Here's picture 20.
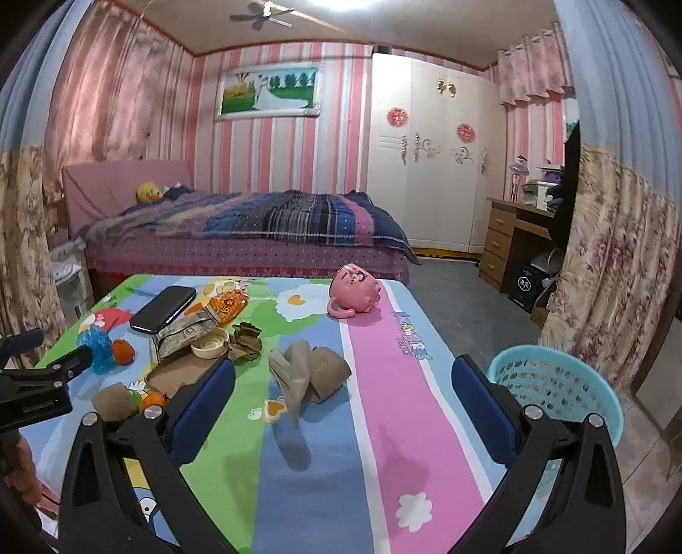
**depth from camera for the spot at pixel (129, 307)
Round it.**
about 0.42 meters

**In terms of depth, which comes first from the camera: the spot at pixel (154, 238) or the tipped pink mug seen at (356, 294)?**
the tipped pink mug seen at (356, 294)

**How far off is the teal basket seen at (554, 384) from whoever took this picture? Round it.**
about 0.33 meters

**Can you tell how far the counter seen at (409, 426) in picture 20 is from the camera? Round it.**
about 0.25 meters

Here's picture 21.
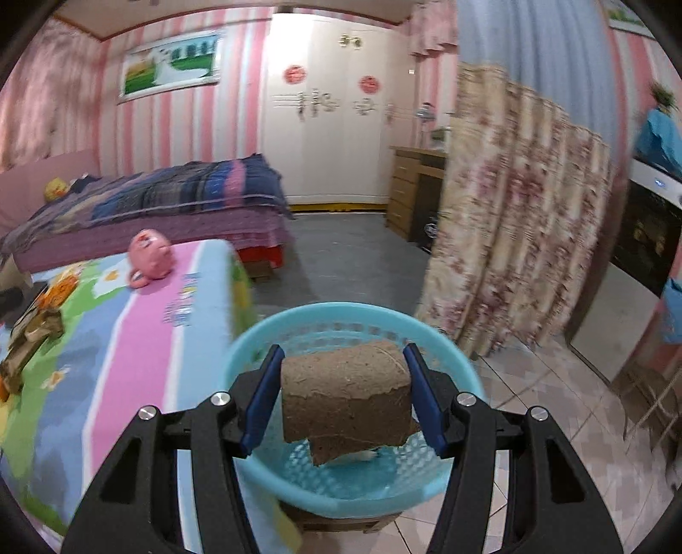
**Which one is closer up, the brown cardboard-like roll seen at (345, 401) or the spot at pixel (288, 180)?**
the brown cardboard-like roll seen at (345, 401)

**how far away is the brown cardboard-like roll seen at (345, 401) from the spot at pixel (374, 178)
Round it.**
about 2.79 meters

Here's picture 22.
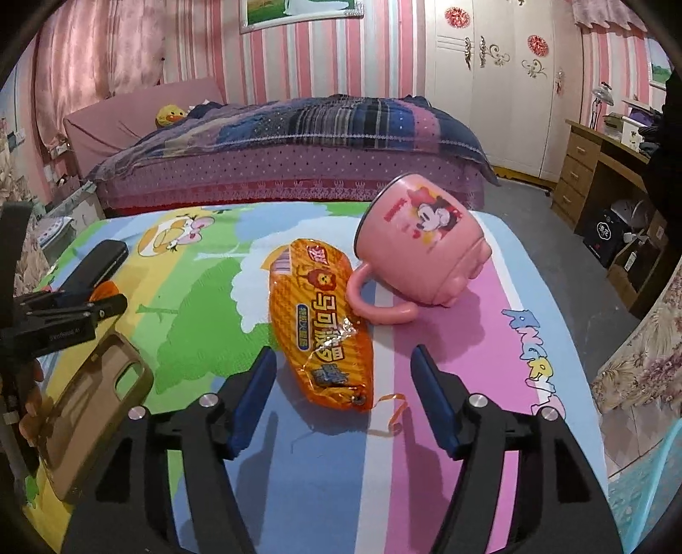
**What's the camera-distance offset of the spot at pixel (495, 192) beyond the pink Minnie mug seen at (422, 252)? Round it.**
about 1.49 meters

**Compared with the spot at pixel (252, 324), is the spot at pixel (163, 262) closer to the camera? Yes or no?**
no

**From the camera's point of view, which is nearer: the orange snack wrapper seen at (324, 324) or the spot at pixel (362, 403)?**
the spot at pixel (362, 403)

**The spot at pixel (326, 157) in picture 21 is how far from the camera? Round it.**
about 2.38 meters

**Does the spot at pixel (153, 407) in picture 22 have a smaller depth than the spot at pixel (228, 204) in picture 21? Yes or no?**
yes

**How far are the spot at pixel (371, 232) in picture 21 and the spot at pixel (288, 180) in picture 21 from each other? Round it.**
about 0.97 meters

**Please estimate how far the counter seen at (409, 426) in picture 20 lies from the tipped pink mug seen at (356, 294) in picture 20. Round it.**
about 0.25 meters

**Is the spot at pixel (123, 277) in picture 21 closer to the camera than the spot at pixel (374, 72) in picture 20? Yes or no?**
yes

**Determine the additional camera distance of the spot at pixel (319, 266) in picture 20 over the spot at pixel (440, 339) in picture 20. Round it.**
about 0.82 meters

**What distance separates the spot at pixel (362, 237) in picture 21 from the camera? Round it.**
about 2.06 meters

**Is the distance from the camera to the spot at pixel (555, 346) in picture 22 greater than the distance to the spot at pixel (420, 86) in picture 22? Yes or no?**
no

